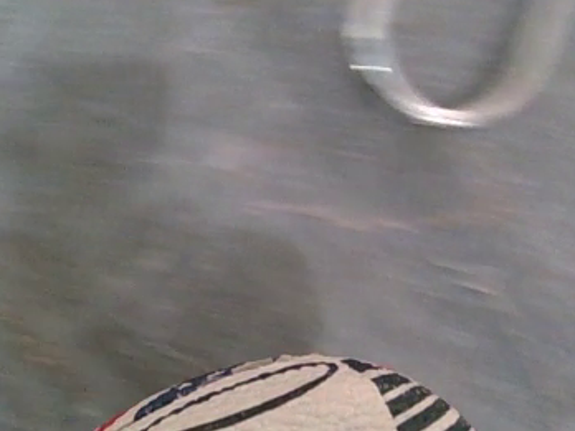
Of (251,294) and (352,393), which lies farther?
(251,294)

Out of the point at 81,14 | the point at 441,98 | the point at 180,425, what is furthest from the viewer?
the point at 441,98

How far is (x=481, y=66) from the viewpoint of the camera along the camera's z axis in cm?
13.4

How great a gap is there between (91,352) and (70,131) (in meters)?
0.04

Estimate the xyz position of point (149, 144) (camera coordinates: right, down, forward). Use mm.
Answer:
(-25, -13, 118)

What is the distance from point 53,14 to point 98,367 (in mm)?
63

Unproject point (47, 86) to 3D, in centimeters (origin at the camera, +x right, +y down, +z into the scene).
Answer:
(-4.1, -2.2, 11.1)

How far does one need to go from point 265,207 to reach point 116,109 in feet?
0.11

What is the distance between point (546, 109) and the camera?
141 millimetres

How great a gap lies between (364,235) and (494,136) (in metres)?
0.04

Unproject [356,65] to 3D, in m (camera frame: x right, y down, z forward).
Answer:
(0.013, -0.029, 0.127)

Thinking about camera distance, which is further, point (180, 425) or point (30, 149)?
point (30, 149)

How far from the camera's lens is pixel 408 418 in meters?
0.07

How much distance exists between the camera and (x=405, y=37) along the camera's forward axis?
128 mm

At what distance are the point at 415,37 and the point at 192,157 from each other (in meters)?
0.05

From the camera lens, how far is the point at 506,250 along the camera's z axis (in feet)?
0.47

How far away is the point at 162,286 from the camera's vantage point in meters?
0.12

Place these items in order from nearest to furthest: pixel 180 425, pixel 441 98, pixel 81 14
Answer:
pixel 180 425 < pixel 81 14 < pixel 441 98

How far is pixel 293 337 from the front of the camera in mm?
131

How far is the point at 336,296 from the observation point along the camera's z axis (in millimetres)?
132

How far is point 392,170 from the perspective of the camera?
0.434ft

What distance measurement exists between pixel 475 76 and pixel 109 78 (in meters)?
0.07

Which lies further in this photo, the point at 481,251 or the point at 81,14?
the point at 481,251
